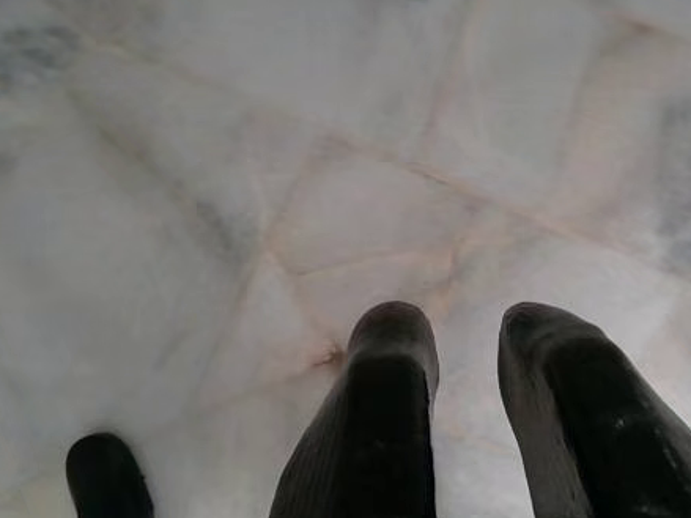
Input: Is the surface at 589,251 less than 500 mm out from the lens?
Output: No
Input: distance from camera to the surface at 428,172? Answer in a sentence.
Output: That's 694 mm.
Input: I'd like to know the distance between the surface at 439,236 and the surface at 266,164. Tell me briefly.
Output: Best guess: 208 mm.
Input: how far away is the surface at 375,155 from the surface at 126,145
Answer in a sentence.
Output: It's about 283 mm.
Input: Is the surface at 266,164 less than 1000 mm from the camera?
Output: Yes
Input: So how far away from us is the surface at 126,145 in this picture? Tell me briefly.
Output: 745 mm or so.
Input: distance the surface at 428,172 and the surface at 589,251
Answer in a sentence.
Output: My estimate is 192 mm.
